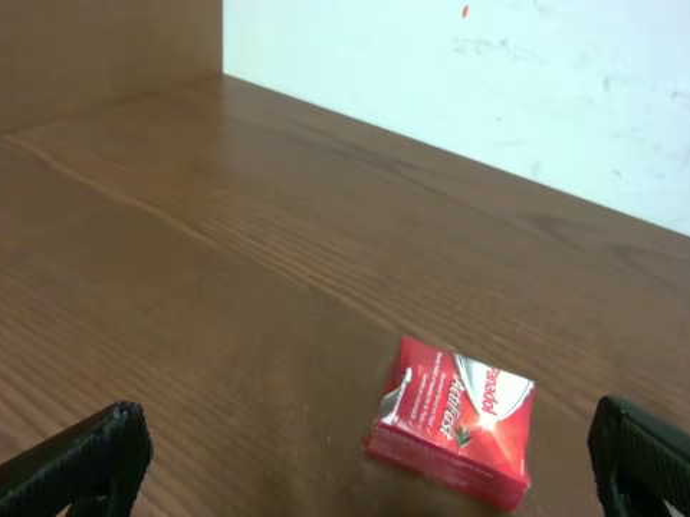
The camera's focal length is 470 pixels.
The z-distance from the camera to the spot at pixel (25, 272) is 34.0 cm.
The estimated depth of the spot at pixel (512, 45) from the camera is 51.4 cm.
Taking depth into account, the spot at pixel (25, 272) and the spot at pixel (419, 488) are 30.7 cm apart.
